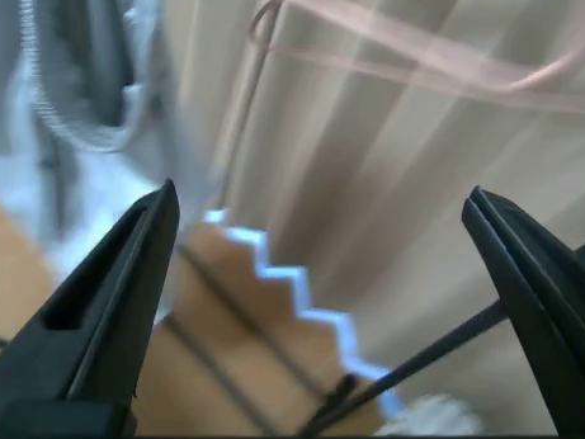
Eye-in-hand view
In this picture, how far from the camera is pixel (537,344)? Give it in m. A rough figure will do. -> approximately 0.11 m
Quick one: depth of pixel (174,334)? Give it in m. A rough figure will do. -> approximately 1.05 m
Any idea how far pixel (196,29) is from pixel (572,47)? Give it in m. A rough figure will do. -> approximately 0.67 m
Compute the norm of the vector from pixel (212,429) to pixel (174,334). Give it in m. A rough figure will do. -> approximately 0.25 m
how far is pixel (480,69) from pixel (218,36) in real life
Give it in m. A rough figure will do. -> approximately 0.52 m
